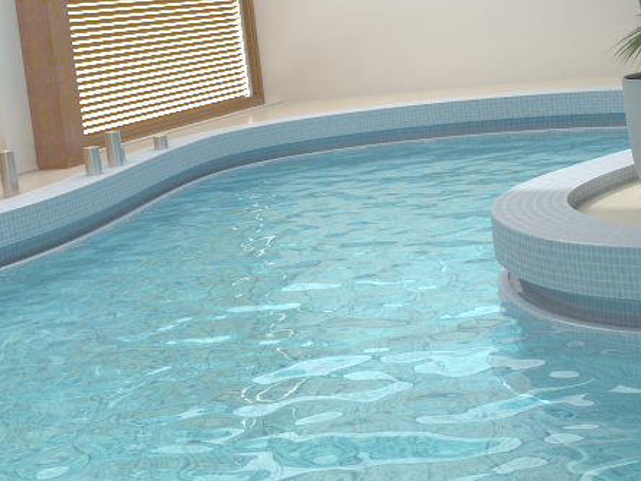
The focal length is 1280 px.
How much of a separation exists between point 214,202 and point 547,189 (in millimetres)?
3714

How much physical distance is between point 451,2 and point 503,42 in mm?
735

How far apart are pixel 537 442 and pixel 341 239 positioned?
3659 millimetres

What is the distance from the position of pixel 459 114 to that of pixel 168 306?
609 centimetres

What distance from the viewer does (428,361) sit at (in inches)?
187

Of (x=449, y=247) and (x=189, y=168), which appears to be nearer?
(x=449, y=247)

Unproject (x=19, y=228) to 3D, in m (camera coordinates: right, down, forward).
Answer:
(-1.82, -0.07, 7.78)

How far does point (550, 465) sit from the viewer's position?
3.62 metres

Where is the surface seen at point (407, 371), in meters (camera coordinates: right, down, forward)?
(0.32, 0.47, 4.66)

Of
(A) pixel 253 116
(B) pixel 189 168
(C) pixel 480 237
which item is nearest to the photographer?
(C) pixel 480 237

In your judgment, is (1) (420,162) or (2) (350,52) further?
(2) (350,52)

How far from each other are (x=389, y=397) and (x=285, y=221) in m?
3.89

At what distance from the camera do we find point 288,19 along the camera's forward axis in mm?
14773

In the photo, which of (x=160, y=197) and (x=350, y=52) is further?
(x=350, y=52)

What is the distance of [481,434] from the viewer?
3939mm

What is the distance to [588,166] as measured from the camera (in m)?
6.76

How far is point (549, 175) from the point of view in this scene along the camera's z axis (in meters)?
6.62

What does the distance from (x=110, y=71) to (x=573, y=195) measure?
24.0ft

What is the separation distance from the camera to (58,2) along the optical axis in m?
10.3

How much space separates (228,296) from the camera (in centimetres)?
622

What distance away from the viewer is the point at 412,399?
4.35 metres

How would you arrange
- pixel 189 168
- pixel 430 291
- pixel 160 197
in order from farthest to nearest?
1. pixel 189 168
2. pixel 160 197
3. pixel 430 291

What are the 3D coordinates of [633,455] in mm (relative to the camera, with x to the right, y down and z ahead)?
(874, 599, 3623)
